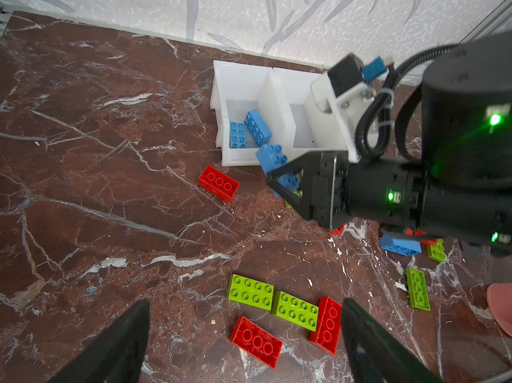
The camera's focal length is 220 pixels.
[request] Suppose the image is mirrored top-to-bottom; is the blue lego at (403, 247) then positioned higher in it than the green lego at (289, 308)?
[a] yes [b] no
[reply] [b] no
[request] Would the red cube lego at (251, 338) have a bigger row number than the blue lego at (403, 247) in an image array where row 0 is the top?
[a] yes [b] no
[reply] [a] yes
[request] Would choosing the green lego at (289, 308) be an error if the request was for whichever of the green lego at (289, 308) and the blue lego at (403, 247) is further right in the image?
[a] yes [b] no
[reply] [a] yes
[request] In which direction, right or left, would the blue lego at (403, 247) travel across the frame if it were brought toward the middle?
[a] left [b] right
[reply] [a] left
